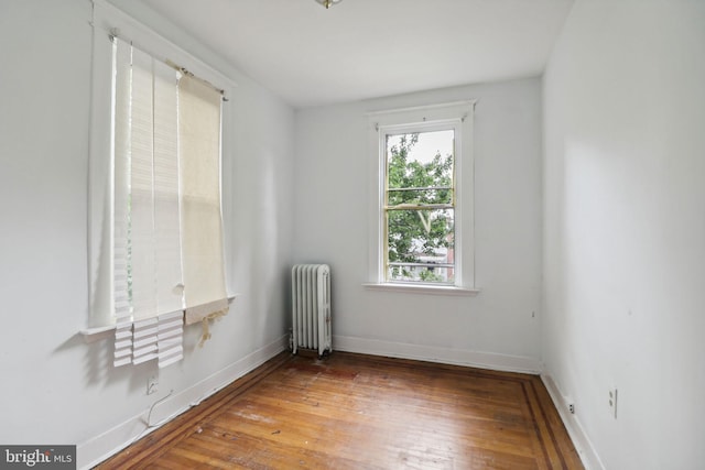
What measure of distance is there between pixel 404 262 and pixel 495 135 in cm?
152

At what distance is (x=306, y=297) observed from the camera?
133 inches

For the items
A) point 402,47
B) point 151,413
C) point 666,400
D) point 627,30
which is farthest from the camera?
point 402,47

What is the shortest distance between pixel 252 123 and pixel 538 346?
3.35m

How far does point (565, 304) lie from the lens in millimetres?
2227

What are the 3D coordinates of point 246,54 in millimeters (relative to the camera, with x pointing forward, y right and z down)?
(2637, -864, -1468)

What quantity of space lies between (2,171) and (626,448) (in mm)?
2947

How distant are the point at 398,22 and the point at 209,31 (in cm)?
134

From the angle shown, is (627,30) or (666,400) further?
(627,30)

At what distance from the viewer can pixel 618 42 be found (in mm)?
1449

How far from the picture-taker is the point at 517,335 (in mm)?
3016

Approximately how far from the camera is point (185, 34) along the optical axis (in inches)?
92.1

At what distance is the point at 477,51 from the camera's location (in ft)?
8.41

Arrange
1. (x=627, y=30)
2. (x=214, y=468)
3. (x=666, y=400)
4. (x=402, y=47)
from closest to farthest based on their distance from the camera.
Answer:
(x=666, y=400)
(x=627, y=30)
(x=214, y=468)
(x=402, y=47)

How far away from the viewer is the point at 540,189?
116 inches

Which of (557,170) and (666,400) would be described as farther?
(557,170)

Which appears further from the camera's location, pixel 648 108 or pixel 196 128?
pixel 196 128

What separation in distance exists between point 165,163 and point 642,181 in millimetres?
2540

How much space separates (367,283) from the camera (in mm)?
3486

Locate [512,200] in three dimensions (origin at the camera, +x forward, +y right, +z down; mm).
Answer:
(3043, 1503, -320)

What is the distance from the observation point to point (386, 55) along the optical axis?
262 cm

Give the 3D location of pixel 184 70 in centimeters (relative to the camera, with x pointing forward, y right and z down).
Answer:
(229, -118, -116)

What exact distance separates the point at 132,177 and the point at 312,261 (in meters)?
2.06
